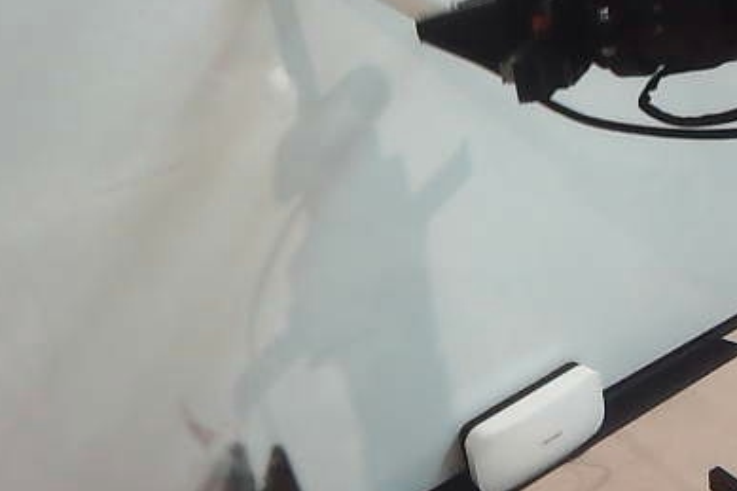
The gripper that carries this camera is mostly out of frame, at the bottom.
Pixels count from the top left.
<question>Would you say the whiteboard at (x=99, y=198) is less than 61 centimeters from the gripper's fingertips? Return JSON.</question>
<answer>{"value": true}</answer>
